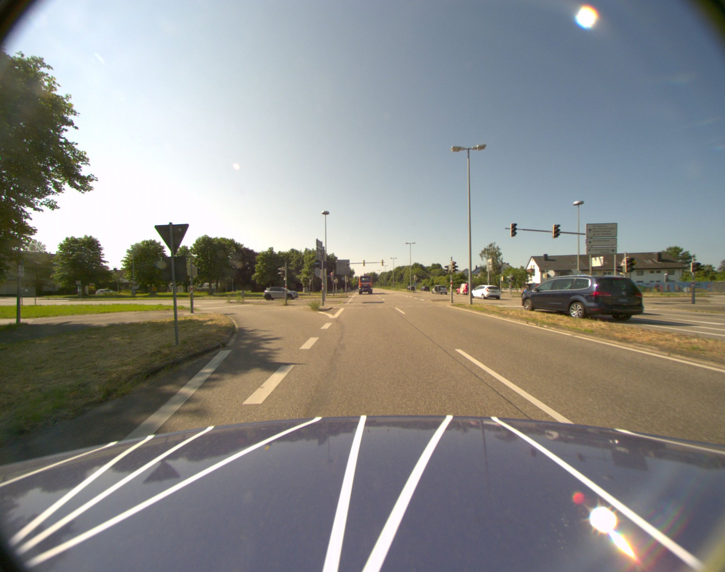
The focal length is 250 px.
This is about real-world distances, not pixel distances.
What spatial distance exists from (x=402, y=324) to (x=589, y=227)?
22132 mm

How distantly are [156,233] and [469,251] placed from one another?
15.4m

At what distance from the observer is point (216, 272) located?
1943 inches

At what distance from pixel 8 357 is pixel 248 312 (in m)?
10.9

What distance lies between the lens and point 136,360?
5513mm

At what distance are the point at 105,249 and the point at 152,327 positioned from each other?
56445 mm

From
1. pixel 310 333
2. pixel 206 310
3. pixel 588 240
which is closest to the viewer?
pixel 310 333

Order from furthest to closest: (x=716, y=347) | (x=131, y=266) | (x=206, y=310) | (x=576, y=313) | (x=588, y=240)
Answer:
(x=131, y=266), (x=588, y=240), (x=206, y=310), (x=576, y=313), (x=716, y=347)

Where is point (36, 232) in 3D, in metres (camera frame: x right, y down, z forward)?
(-15.61, -2.70, 12.13)

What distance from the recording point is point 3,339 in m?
9.26

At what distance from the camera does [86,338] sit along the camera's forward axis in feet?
27.9

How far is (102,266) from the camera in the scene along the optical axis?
48.0 m

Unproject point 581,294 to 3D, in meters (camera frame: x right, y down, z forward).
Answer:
(8.29, 0.21, 9.68)

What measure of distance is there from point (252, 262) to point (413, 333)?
224 ft

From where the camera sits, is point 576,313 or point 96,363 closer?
point 96,363

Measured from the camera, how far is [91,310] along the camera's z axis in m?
19.2

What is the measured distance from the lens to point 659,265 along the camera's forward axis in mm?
68589

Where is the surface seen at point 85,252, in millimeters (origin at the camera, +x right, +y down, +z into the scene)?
(-51286, -6608, 46849)

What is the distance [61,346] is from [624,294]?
1811cm

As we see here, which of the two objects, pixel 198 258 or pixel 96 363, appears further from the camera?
pixel 198 258

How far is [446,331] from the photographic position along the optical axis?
8.75 m

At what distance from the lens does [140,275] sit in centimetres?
4682

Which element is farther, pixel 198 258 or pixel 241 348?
pixel 198 258
